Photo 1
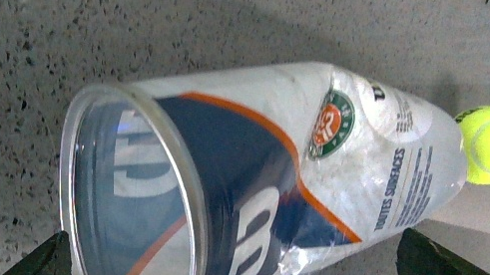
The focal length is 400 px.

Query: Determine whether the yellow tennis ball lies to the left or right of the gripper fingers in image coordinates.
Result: right
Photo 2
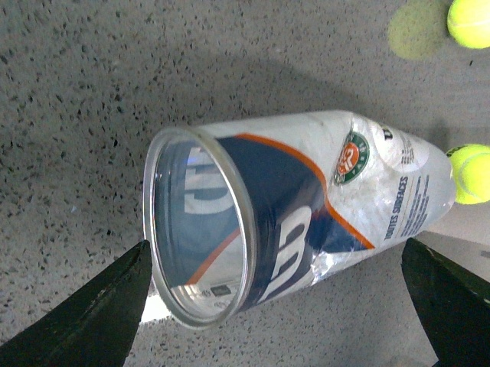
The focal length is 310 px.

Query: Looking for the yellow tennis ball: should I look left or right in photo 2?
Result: right
